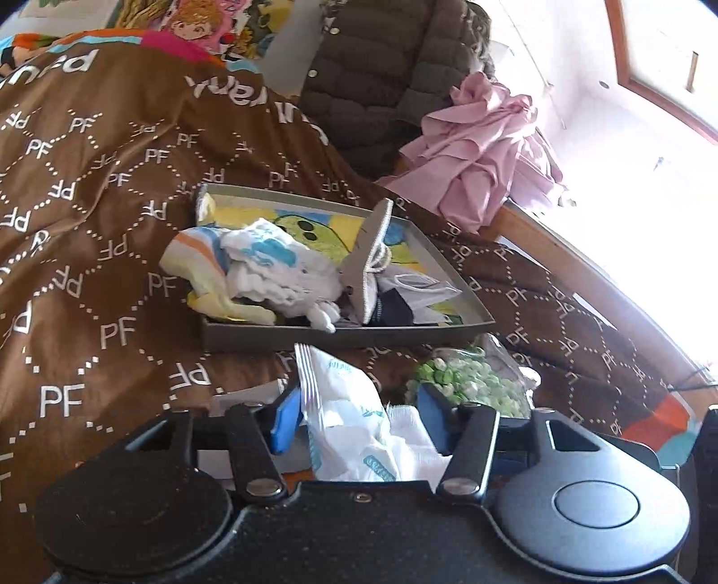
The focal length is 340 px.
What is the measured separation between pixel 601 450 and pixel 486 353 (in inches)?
10.85

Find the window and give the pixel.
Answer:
(664, 63)

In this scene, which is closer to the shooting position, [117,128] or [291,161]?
[117,128]

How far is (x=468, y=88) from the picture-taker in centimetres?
58.0

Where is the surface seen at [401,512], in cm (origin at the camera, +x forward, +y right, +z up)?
(5.4, 0.7, -3.7)

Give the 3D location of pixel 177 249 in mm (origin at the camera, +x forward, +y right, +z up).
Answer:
(230, -144, 47)

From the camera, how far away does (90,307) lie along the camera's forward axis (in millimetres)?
201

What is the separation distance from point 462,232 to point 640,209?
8.577ft

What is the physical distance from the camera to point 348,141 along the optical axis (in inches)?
28.38

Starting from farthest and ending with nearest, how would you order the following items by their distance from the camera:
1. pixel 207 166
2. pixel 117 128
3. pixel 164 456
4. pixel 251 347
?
pixel 207 166
pixel 117 128
pixel 251 347
pixel 164 456

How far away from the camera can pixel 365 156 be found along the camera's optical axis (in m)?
0.728

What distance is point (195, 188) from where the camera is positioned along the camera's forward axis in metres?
0.380

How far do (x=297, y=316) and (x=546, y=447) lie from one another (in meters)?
0.230

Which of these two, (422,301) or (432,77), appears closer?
(422,301)

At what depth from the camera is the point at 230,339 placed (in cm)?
24.3

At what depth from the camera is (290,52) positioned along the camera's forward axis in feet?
2.755

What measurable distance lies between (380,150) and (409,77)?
21.0cm

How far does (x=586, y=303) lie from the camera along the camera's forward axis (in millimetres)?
520
